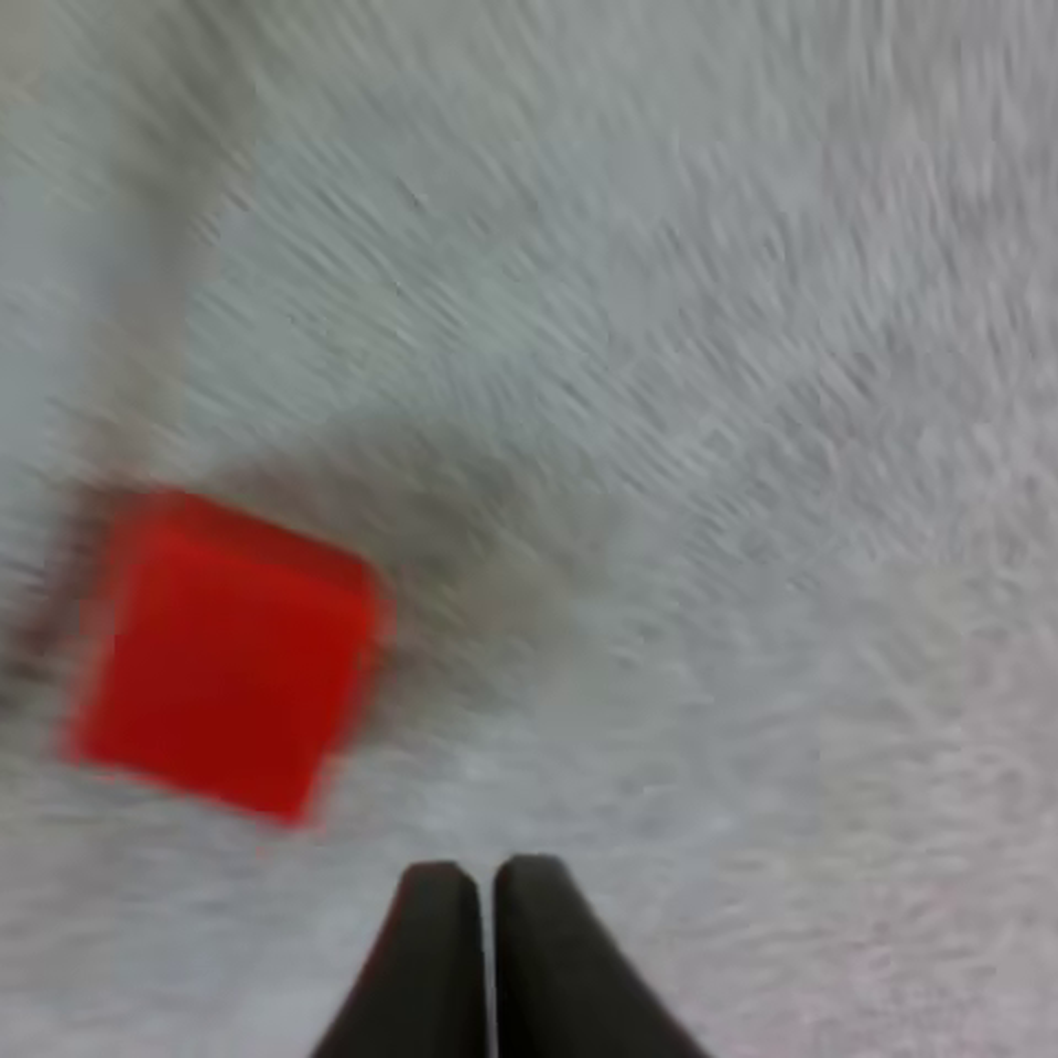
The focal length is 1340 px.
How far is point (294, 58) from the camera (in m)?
0.208
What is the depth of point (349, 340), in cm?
22.1
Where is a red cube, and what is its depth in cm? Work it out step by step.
Location: (228, 682)
Edge pixels: (102, 615), (356, 694)
Size in pixels = sqrt((356 - 102)^2 + (694 - 615)^2) = 266 px
Physical size: about 3.9 cm
Depth = focal length * physical size / size in pixels = 1340 * 3.9 / 266 = 19.6 cm
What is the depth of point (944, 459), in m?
0.233
